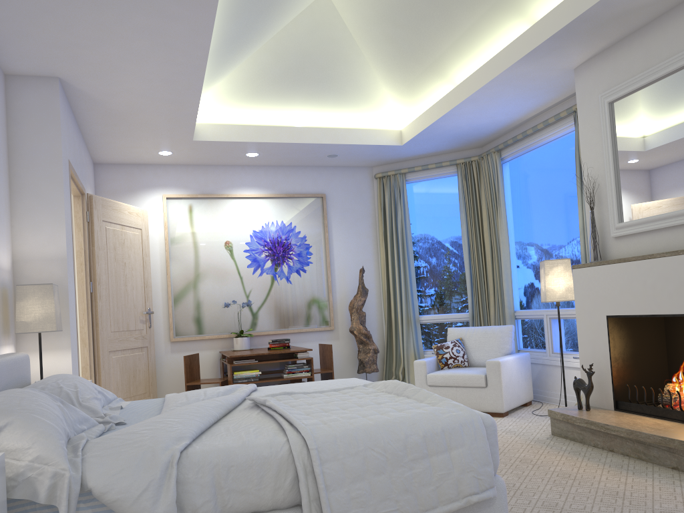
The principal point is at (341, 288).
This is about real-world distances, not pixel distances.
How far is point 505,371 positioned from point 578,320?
0.87 metres

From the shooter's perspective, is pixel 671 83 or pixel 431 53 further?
pixel 431 53

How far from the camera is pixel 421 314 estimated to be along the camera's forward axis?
21.0 ft

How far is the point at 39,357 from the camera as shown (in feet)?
11.1

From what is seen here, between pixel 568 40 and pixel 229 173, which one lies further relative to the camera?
pixel 229 173

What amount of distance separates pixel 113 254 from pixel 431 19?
321cm

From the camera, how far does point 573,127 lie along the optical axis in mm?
4771

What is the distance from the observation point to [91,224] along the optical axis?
4.88 meters

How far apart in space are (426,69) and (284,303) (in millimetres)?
2688

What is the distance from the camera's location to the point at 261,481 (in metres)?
1.89

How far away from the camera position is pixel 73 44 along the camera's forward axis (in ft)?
10.8

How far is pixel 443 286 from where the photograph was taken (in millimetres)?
6292

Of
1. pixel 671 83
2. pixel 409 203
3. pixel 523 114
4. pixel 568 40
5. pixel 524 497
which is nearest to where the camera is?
pixel 524 497

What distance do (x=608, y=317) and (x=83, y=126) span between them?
162 inches

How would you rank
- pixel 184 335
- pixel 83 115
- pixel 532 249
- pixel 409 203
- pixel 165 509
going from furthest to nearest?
pixel 409 203 → pixel 184 335 → pixel 532 249 → pixel 83 115 → pixel 165 509

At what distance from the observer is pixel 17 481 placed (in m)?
1.61

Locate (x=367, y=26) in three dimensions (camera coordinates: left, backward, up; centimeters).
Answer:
(-20, -474, 210)

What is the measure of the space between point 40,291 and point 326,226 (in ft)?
11.4

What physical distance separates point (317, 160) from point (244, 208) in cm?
90

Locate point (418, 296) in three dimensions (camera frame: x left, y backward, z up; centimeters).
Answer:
(-83, -641, -9)

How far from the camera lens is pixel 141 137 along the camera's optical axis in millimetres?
5007

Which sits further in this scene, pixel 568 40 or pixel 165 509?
pixel 568 40

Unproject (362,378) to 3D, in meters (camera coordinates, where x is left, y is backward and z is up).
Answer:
(-0.22, -6.40, -0.98)
